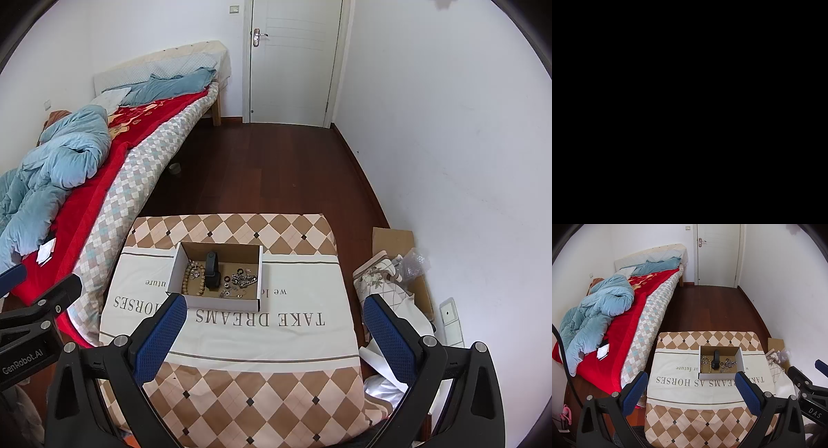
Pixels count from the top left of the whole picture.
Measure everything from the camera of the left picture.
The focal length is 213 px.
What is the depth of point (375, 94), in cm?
110.5
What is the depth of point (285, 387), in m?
0.320
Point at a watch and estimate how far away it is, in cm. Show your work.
Pixel: (212, 267)
Edges: (210, 251), (213, 289)
Apparent span = sqrt((213 - 210)**2 + (289 - 251)**2) = 38 px
True span ~ 8.0 cm
Depth = focal length * true span / apparent span = 213 * 8.0 / 38 = 44.8 cm
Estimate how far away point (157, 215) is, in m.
1.162
